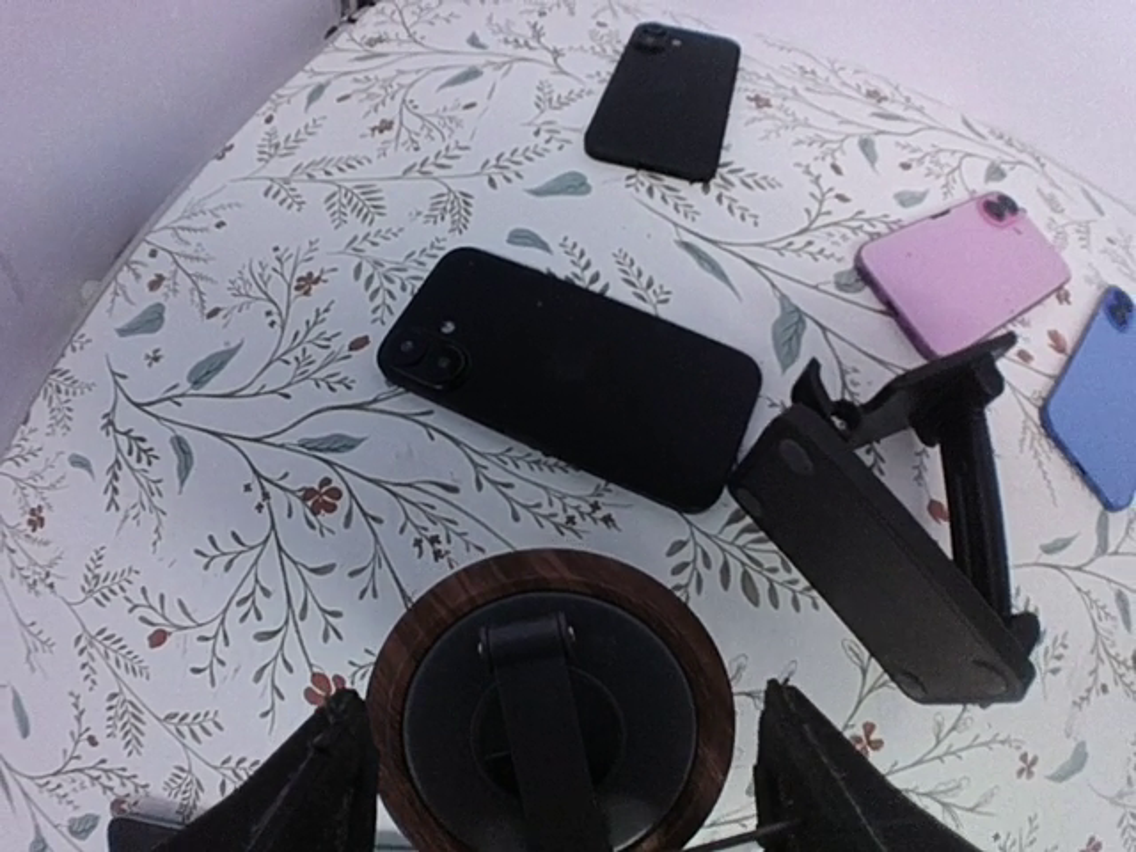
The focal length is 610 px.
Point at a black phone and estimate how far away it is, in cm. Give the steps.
Pixel: (597, 382)
Endpoints: (408, 304), (738, 443)
Apparent size = √((738 - 408)² + (443 - 304)²) = 358 px
Real size ≈ 14.6 cm
Distance from the camera = focal length · real size / apparent size = 610 · 14.6 / 358 = 24.9 cm
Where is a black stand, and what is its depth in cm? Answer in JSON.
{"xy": [932, 616], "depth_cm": 14.6}
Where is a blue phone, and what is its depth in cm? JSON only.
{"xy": [1090, 407], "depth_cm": 22.5}
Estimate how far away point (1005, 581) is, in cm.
15.6
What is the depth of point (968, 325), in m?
0.244
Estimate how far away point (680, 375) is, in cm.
23.3
